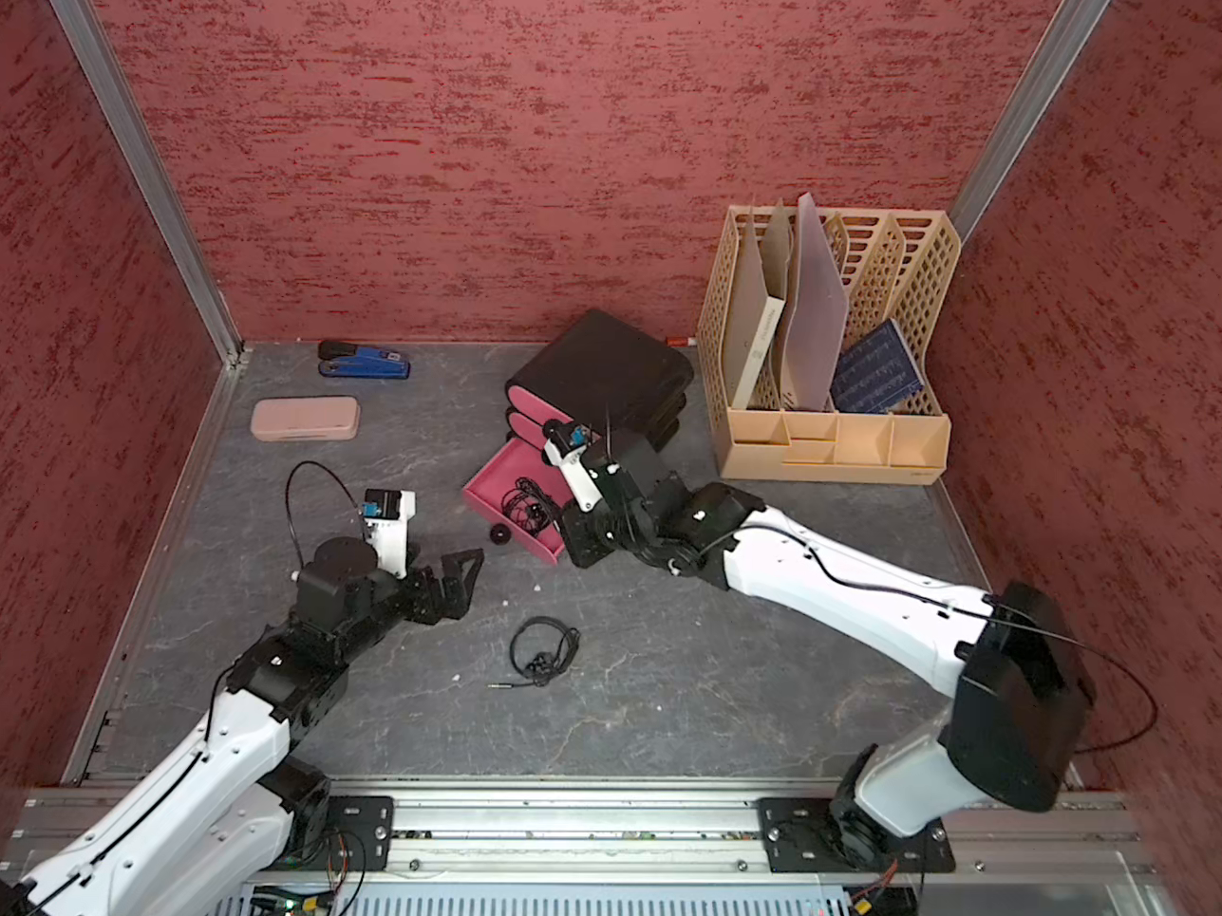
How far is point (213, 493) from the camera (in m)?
1.042
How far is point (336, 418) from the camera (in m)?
1.108
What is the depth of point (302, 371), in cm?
119.6
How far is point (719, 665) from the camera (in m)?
0.881
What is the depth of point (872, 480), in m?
1.053
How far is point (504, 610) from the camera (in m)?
0.924
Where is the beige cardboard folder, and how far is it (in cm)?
(754, 324), 91.2 cm
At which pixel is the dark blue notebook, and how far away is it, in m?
(878, 370), 1.034 m
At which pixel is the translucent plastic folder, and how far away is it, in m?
(819, 306), 1.013 m
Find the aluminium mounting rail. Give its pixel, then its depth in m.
(463, 837), 0.768 m
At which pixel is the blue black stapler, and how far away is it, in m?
(338, 358), 1.187 m
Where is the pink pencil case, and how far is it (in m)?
(274, 419), 1.108 m
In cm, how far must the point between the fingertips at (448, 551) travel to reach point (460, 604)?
10.2
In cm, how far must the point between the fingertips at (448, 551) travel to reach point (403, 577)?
10.4
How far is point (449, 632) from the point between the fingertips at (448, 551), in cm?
15.2
